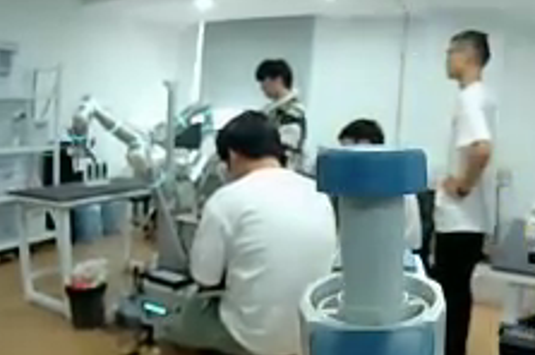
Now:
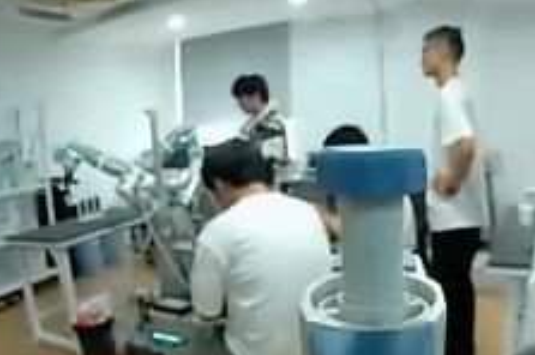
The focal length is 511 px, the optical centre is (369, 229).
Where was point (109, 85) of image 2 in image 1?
[130, 56]
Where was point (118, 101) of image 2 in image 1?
[138, 73]
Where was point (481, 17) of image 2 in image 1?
[506, 31]
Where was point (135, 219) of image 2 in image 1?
[140, 189]
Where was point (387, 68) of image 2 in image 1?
[408, 70]
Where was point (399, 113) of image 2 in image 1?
[413, 117]
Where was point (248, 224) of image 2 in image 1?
[257, 196]
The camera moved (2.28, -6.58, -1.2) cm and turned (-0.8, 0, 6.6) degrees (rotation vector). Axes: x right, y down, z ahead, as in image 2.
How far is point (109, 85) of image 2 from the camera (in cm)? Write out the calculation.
Match in image 1: (130, 56)
Lens distortion: too large to triangulate
Estimated depth ~ 524.2 cm
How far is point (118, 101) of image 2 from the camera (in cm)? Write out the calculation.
Match in image 1: (138, 73)
Lens distortion: too large to triangulate
Estimated depth ~ 540.6 cm
